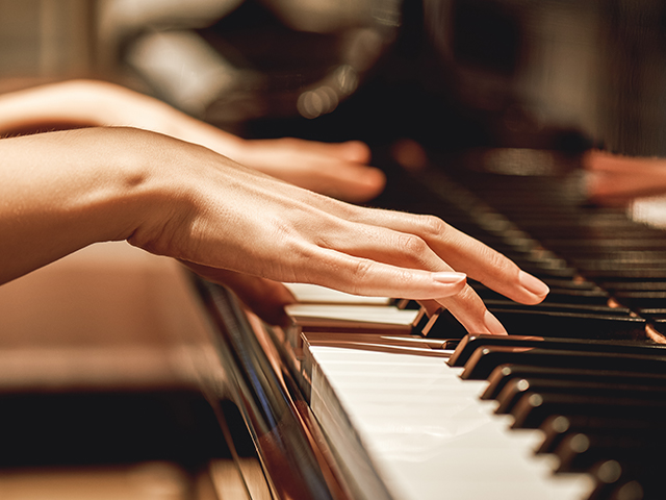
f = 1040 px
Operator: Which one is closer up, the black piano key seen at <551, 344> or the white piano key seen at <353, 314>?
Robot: black piano key
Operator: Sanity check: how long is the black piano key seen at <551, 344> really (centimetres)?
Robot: 7.6
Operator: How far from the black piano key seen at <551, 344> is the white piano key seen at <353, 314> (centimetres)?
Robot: 9.6
